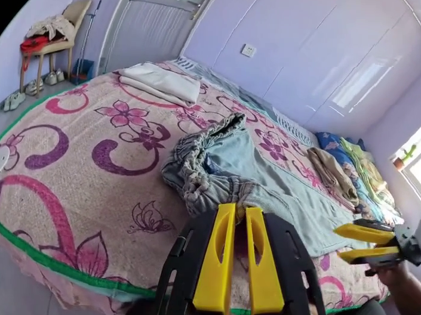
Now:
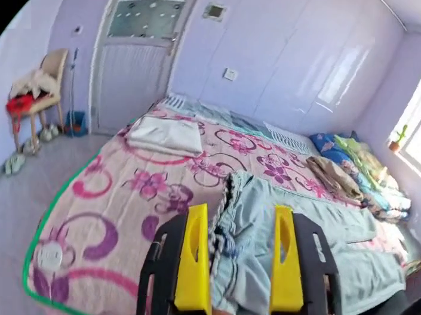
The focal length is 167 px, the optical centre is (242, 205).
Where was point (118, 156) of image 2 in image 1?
[105, 86]
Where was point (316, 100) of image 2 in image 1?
[329, 103]
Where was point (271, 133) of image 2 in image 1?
[277, 117]
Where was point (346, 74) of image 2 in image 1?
[365, 82]
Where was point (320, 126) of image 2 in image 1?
[329, 127]
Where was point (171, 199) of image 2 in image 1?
[141, 132]
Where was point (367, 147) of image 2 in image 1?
[371, 158]
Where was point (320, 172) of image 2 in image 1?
[319, 165]
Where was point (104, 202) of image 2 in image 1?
[69, 119]
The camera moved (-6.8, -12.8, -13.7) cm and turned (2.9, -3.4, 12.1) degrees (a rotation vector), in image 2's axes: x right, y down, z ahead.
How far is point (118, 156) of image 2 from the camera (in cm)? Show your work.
Match in image 1: (105, 86)
Lens distortion: too large to triangulate
Depth by eye: about 69.3 cm
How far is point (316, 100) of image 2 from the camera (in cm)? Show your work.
Match in image 1: (329, 103)
Lens distortion: too large to triangulate
Depth by eye: about 230.5 cm
